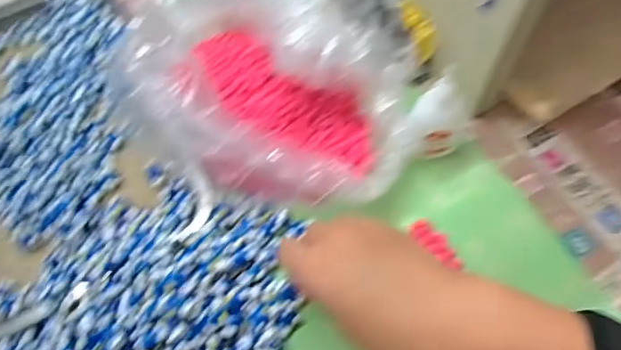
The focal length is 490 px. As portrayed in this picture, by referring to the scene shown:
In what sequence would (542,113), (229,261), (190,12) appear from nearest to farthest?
(229,261) → (542,113) → (190,12)

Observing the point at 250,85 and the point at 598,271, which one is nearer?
the point at 598,271

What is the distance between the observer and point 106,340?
1.105 feet

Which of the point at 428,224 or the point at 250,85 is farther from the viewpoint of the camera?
the point at 250,85

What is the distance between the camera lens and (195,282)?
1.128 ft

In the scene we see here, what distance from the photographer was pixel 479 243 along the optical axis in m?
0.37

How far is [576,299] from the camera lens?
34.6 cm

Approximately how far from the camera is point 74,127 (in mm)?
431

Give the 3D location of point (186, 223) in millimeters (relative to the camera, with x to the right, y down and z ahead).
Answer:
(-93, 36, 373)

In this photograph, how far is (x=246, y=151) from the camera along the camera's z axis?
362 mm

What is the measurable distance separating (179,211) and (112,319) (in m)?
0.09

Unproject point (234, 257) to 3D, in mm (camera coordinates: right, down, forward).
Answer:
(-54, 59, 352)

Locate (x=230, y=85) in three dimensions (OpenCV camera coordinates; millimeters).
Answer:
(-68, -77, 419)

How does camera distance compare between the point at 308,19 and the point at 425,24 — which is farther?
the point at 425,24

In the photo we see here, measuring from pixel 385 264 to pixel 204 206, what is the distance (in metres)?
0.18

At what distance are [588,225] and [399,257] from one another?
0.20 m

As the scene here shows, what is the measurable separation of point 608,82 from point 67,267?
46.1 cm

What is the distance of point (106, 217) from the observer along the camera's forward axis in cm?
39.4

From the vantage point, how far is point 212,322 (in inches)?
13.34

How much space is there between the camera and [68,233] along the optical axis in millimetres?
381

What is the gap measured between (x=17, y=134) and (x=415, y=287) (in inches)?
14.22

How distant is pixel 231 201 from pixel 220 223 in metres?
0.03

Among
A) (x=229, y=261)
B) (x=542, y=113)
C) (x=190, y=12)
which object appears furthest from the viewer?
(x=190, y=12)
